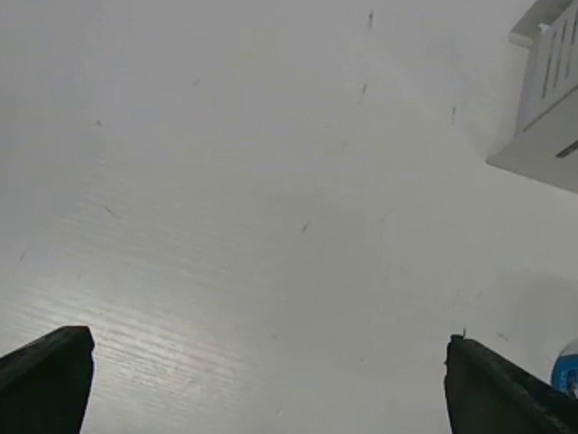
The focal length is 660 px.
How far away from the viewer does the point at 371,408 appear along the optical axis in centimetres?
37.8

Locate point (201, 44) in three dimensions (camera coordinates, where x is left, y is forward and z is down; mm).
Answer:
(56, 431, -110)

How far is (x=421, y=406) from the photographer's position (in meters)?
0.38

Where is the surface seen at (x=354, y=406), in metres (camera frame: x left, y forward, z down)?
(-0.039, 0.376, 0.112)

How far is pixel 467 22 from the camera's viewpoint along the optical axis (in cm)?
47.3

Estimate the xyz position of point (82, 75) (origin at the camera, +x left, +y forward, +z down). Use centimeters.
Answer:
(12.7, 41.0, -8.6)

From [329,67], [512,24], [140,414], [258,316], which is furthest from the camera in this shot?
[512,24]

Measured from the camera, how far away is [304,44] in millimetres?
444

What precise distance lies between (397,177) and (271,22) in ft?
0.44

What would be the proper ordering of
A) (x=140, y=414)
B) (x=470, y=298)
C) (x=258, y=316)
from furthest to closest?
(x=470, y=298)
(x=258, y=316)
(x=140, y=414)

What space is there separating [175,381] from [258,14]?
245 mm

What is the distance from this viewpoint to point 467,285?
1.353 feet

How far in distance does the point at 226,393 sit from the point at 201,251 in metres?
0.08

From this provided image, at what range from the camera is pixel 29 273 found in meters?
0.37

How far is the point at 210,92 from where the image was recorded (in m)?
0.42

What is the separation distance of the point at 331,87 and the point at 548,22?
0.15 metres

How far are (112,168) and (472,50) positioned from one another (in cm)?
26.0

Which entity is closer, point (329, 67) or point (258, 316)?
point (258, 316)

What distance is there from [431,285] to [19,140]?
26.5 cm

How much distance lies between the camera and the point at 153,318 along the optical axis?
1.220 feet

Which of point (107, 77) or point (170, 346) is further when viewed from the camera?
point (107, 77)

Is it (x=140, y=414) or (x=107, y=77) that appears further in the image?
(x=107, y=77)

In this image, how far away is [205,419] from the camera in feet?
1.18
